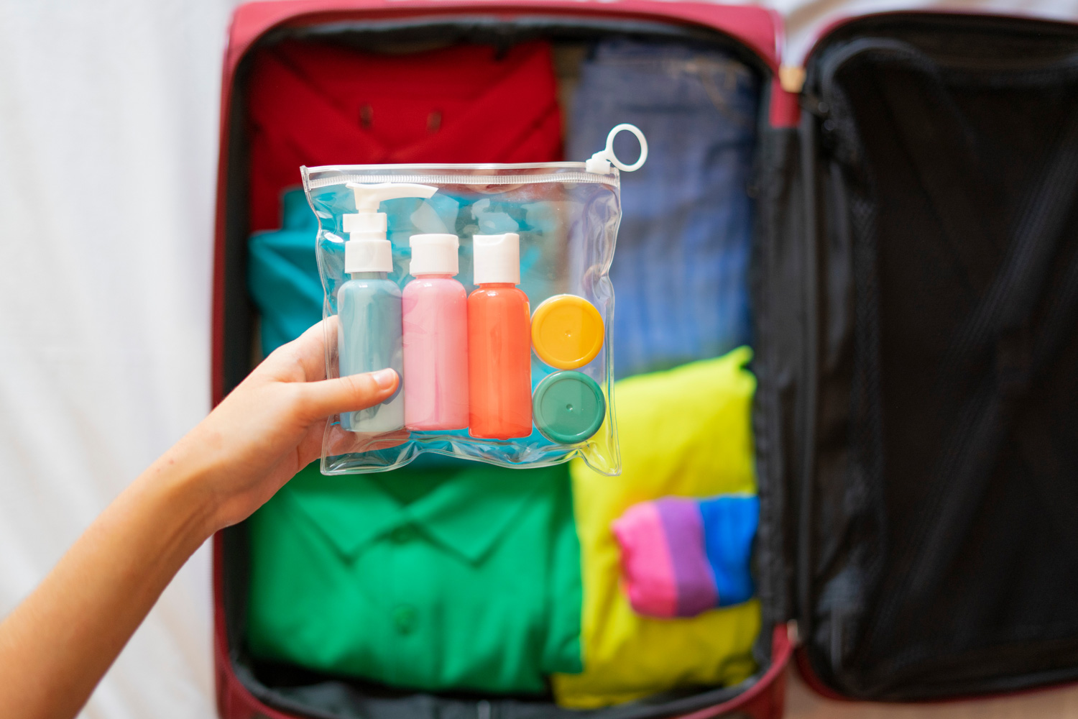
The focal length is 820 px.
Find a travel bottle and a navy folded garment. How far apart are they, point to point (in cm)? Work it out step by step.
Travel bottle: pixel (371, 303), depth: about 44.2 cm
Navy folded garment: pixel (675, 198), depth: about 68.1 cm
Difference in the image plane: about 22.9 cm
Depth difference = 68.1 - 44.2 = 23.9 cm
Straight-line distance = sqrt(difference in the image plane^2 + depth difference^2) = sqrt(22.9^2 + 23.9^2) = 33.1 cm
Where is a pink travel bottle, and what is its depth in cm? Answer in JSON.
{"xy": [435, 336], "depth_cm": 44.2}
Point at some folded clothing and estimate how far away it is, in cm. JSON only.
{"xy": [655, 466], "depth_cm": 67.3}
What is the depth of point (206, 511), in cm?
45.2
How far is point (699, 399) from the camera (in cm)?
67.2
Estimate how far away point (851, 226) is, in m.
0.64
